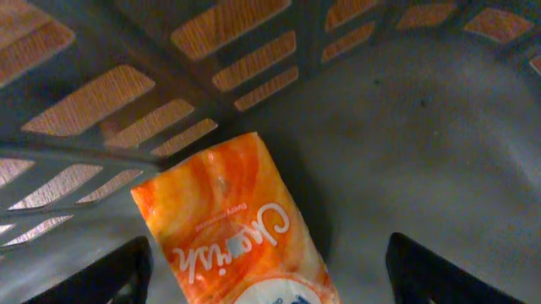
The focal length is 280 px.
If this picture were projected onto a screen, which side would the grey basket @ (x=423, y=127) be on for the audience in front: left or right?

right

To move the grey basket @ (x=423, y=127) toward the frame edge it is already nearest, should the wrist yaw right or left?

left

